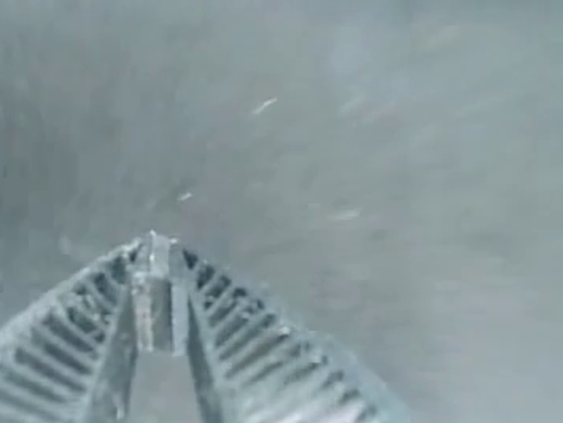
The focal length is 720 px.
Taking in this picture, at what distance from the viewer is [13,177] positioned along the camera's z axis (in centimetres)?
16.1

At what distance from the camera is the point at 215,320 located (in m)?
0.11

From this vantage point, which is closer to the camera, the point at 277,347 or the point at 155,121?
the point at 277,347

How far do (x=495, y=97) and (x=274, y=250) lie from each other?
0.07m

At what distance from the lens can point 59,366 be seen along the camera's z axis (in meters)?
0.09

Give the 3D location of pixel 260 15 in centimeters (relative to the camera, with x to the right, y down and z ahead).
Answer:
(-0.5, -4.8, 17.3)

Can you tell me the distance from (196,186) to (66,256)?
1.37 inches

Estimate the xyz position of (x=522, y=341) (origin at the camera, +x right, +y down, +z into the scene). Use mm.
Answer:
(61, 33, 198)

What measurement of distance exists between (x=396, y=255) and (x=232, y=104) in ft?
0.18

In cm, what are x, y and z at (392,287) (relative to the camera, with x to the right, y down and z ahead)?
(2.7, 1.9, 18.8)

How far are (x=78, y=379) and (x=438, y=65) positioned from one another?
128mm

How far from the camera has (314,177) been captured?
0.18m

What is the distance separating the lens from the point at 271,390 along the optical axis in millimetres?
94

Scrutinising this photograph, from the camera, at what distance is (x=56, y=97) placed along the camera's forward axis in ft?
0.53

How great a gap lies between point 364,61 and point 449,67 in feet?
0.07

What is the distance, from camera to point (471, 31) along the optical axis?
0.618 ft

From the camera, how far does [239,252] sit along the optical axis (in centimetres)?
17.7

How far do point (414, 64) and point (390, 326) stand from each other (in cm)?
6.6

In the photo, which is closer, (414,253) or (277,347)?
(277,347)

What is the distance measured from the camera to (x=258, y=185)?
17.7cm
